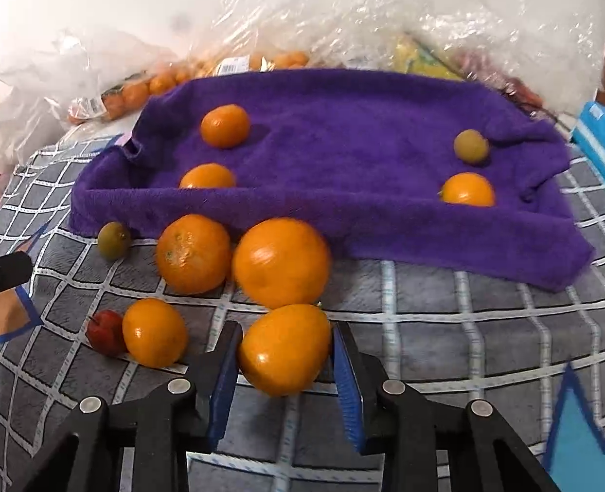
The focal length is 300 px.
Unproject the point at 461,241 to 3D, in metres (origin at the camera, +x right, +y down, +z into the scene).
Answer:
(0.083, -0.003, 0.141)

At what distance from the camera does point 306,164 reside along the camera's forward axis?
214mm

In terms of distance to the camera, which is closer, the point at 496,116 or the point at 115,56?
the point at 496,116

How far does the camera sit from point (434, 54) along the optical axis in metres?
0.27

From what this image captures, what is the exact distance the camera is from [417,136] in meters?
0.23

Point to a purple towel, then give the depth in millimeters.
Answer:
(354,118), 258 millimeters

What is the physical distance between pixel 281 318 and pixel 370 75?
0.870ft

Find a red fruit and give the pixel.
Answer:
(106, 329)

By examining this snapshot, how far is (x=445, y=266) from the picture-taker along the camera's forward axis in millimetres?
151

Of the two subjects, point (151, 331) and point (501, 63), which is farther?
point (501, 63)

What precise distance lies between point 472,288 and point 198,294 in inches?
5.88

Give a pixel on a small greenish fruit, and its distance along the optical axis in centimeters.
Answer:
[471, 145], 19.4 centimeters

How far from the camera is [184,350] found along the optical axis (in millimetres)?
133

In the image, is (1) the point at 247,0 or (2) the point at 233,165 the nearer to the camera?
(2) the point at 233,165

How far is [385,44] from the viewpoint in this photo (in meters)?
0.28

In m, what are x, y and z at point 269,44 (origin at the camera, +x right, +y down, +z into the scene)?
(-0.039, -0.261, 0.322)

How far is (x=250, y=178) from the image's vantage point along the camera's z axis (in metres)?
0.21

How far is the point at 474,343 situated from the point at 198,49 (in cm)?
45.9

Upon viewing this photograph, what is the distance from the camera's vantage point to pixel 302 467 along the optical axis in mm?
95

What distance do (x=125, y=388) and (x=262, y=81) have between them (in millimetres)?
298
